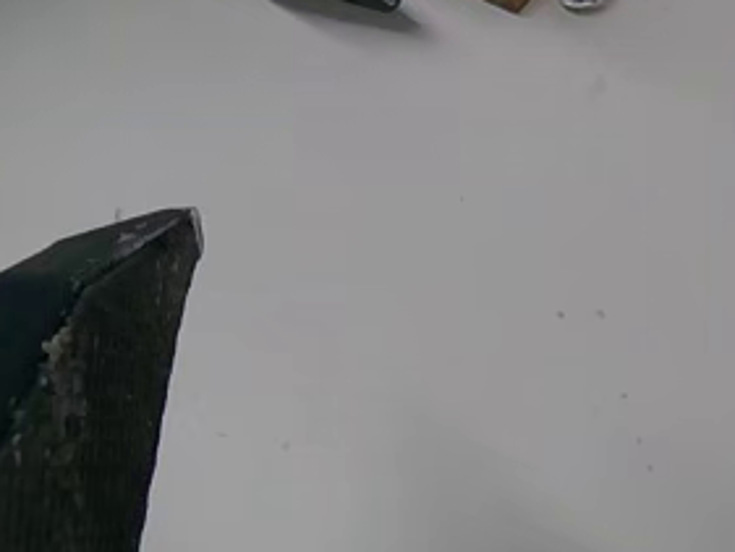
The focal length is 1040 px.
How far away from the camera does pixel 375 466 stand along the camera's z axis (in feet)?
0.61

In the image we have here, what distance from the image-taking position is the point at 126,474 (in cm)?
8.5

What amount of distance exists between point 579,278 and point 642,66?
0.175 ft

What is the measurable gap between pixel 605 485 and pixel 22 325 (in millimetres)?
122

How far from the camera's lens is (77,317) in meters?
0.07

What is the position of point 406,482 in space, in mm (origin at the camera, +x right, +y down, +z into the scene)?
(7, 35, 183)

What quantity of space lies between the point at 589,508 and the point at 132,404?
0.347ft

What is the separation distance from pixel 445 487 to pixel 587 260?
0.05 metres

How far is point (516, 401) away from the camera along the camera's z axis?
0.19 metres

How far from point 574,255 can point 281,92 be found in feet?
0.27

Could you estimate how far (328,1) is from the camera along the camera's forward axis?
0.817 ft

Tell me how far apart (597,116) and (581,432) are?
70 mm

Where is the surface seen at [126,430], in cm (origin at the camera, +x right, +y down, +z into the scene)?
(-1.9, 1.2, 8.5)

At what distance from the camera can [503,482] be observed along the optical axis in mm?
179

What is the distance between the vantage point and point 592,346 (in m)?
0.19

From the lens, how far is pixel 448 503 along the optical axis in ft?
0.59

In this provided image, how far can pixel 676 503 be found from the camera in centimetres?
16.8

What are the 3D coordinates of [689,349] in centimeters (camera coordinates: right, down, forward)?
(5.7, 1.3, 18.2)
